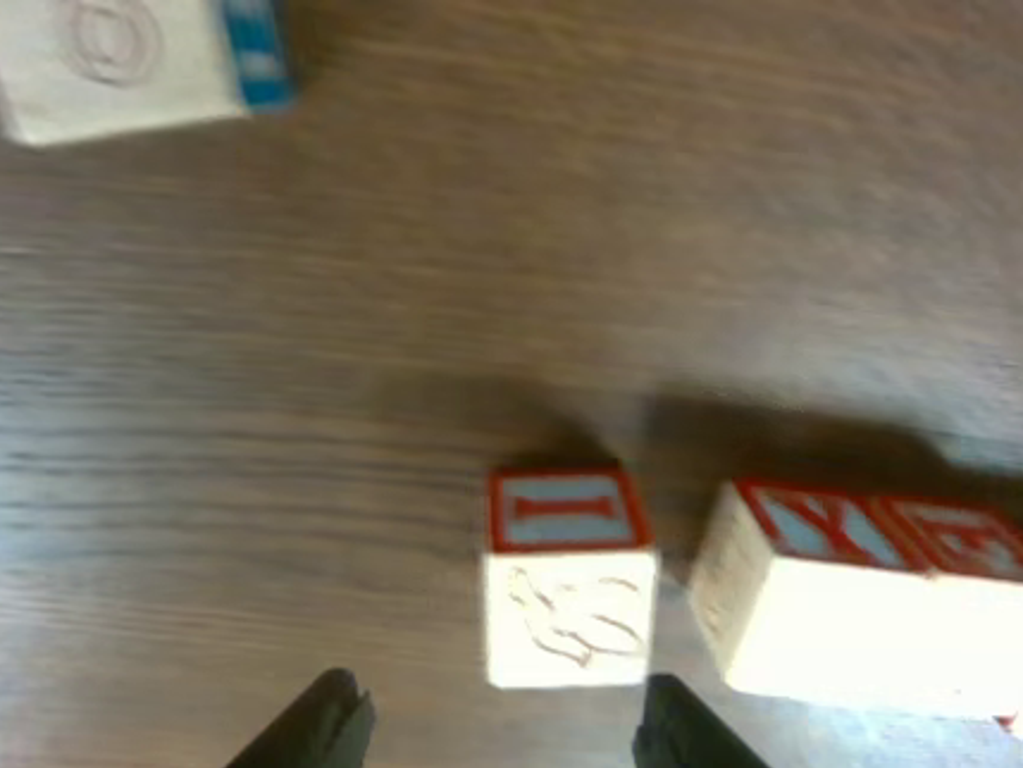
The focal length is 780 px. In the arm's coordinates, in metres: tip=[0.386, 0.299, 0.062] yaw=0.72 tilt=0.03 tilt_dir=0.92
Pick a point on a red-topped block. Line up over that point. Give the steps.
Red-topped block: at (571, 573)
Where the gripper would land: (489, 506)
Error right in the picture ≈ 0.014 m
Error up in the picture ≈ -0.007 m
Picture right, in the arm's axes = (cos(yaw), sin(yaw)) = (cos(0.72), sin(0.72)) = (0.752, 0.659)
Picture up, in the arm's axes = (-sin(yaw), cos(yaw)) = (-0.659, 0.752)
Move = error right × picture right + error up × picture up = 0.014 × (0.752, 0.659) + (-0.007) × (-0.659, 0.752) = (0.015, 0.004) m
New position = tip + move = (0.386, 0.299) + (0.015, 0.004) = (0.401, 0.303) m
Distance to move = √(0.015² + 0.004²) = 0.016 m
Lined up to begin with (within 0.02 m)? 0.016 < 0.02, so yes
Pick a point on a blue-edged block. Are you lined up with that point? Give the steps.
Blue-edged block: at (122, 58)
Where the gripper would land: (489, 506)
Error right in the picture ≈ -0.046 m
Error up in the picture ≈ 0.074 m
Picture right, in the arm's axes = (cos(yaw), sin(yaw)) = (cos(0.72), sin(0.72)) = (0.752, 0.659)
Picture up, in the arm's axes = (-sin(yaw), cos(yaw)) = (-0.659, 0.752)
Move = error right × picture right + error up × picture up = -0.046 × (0.752, 0.659) + 0.074 × (-0.659, 0.752) = (-0.083, 0.025) m
New position = tip + move = (0.386, 0.299) + (-0.083, 0.025) = (0.303, 0.324) m
Distance to move = √((-0.083)² + 0.025²) = 0.087 m
Lined up (within 0.02 m)? 0.087 ≥ 0.02, so no
